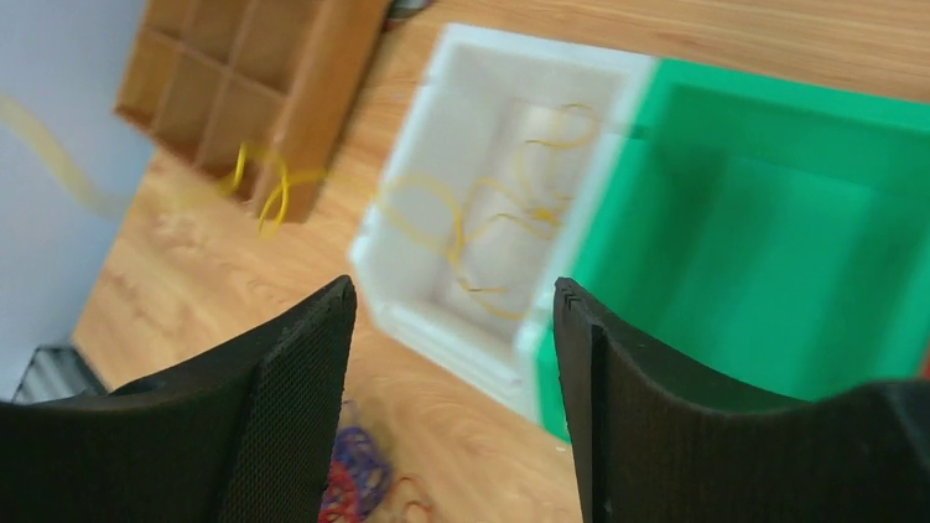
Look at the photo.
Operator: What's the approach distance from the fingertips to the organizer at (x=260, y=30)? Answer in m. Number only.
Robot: 0.31
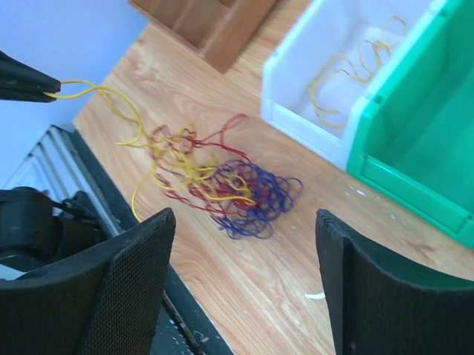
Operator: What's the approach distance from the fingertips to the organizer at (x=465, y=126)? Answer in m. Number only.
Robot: 0.15
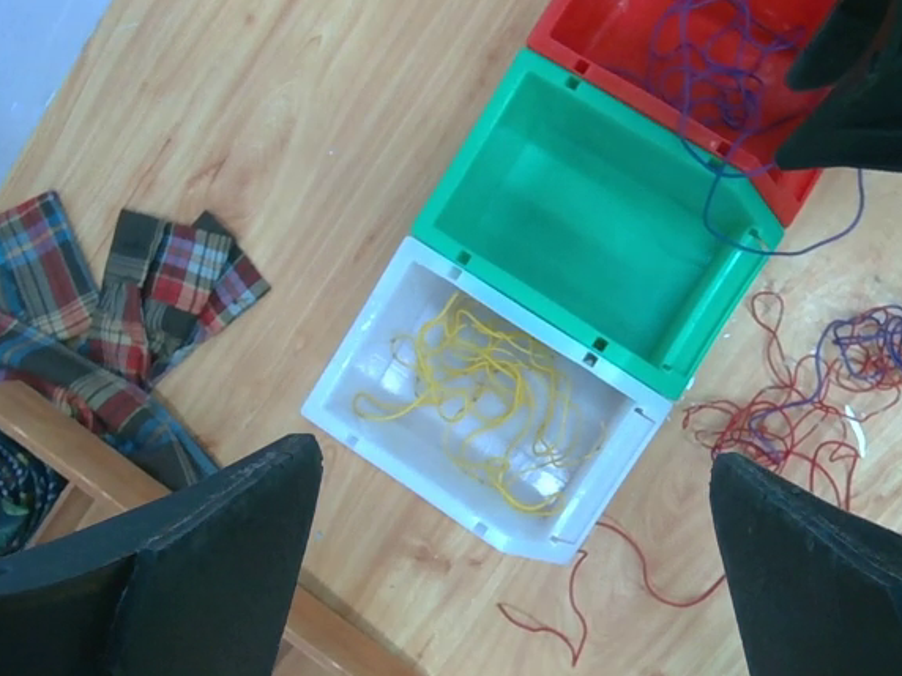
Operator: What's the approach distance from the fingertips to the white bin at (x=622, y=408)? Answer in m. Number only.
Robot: 0.17
